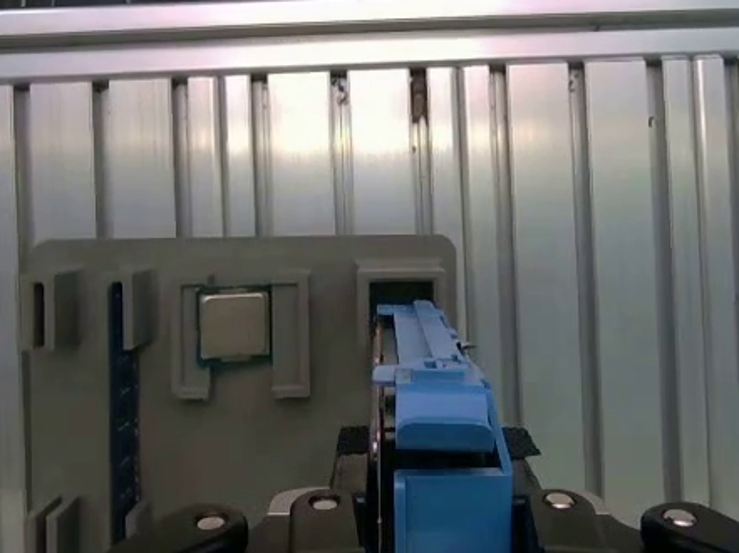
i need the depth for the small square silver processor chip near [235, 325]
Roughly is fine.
31 cm
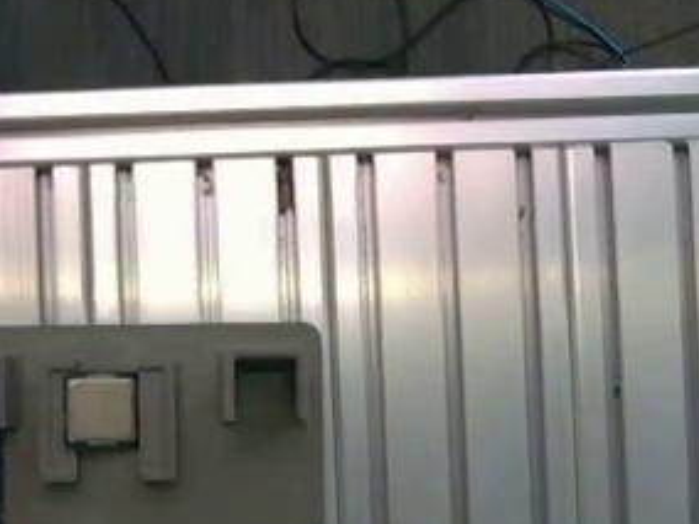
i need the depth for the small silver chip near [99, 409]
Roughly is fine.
47 cm
